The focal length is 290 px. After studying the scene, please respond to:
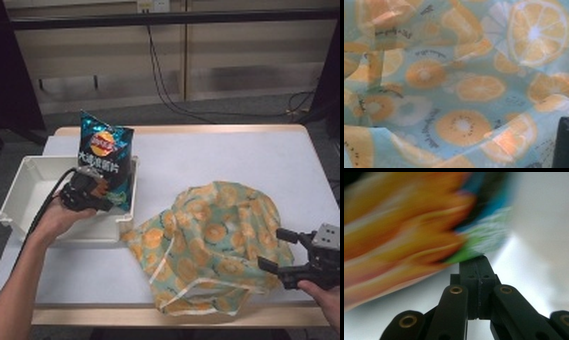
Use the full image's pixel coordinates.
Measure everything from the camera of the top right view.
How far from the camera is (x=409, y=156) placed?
0.562ft

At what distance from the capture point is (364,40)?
22.2 centimetres

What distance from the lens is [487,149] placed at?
6.52 inches

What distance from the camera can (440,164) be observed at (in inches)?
6.14

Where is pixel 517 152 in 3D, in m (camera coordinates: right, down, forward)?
(0.034, 0.040, 0.171)

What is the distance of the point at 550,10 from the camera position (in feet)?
0.795

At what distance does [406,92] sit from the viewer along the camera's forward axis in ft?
0.865

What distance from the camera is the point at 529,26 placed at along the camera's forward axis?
0.250 m

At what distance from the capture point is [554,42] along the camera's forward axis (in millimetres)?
241

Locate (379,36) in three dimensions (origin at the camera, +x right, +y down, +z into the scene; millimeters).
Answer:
(-61, -37, 229)
